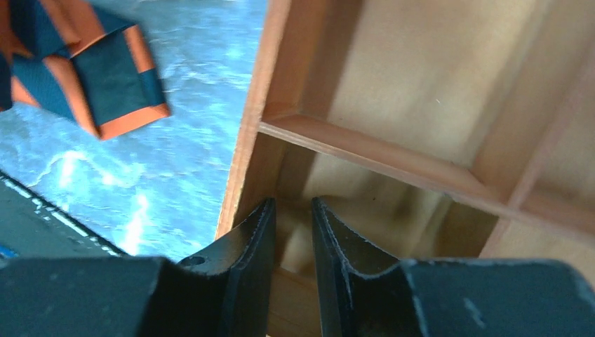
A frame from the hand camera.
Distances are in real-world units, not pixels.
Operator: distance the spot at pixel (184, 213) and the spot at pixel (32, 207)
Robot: 5.3 in
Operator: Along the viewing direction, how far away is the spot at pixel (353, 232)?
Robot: 3.9 in
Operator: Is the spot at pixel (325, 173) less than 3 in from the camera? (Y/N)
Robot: N
